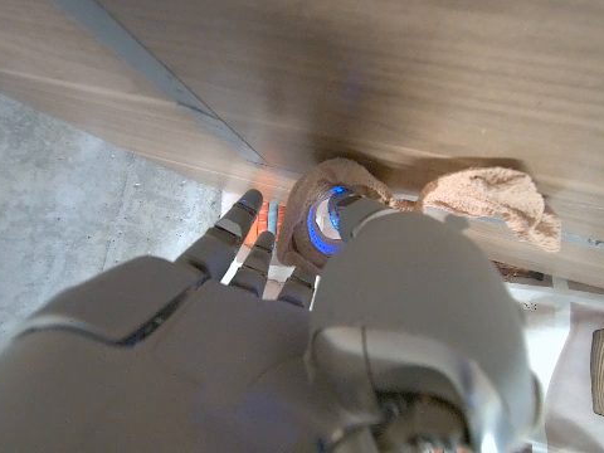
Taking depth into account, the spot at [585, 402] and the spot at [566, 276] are 0.18 m apart.
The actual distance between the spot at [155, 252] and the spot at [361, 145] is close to 0.43 m.
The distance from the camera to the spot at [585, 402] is 0.38 m.
